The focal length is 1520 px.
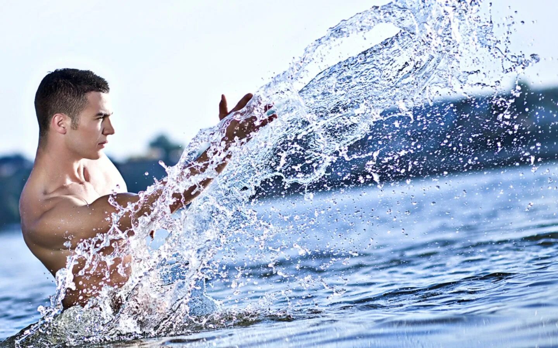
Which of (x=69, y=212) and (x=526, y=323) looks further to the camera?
(x=69, y=212)

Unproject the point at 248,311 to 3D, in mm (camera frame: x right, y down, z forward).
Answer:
(-206, 944, 10437)

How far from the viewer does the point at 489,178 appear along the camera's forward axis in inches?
2003

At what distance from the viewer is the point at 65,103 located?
9.69 m

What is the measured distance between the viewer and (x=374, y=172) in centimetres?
1120

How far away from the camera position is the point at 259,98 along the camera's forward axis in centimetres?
935

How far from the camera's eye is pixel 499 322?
7484mm

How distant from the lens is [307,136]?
11203 mm

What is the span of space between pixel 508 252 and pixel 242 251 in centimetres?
978

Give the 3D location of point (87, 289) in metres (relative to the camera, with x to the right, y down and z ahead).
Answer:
(-1.25, 0.76, 9.96)

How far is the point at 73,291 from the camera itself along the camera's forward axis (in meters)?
9.96

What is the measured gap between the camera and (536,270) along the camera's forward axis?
1030cm

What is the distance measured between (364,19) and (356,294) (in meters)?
2.03

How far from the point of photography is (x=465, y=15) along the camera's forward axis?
10.2 meters

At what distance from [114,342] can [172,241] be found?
1.20 m

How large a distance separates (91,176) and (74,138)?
0.86 m

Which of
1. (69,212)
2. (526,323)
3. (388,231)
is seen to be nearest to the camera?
(526,323)

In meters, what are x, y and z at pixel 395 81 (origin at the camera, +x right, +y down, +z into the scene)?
(0.82, -0.66, 10.77)

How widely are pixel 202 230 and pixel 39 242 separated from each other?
135 centimetres

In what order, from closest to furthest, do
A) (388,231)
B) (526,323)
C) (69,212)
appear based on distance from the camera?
(526,323) < (69,212) < (388,231)

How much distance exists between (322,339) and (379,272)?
516cm

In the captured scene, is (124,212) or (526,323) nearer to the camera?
(526,323)
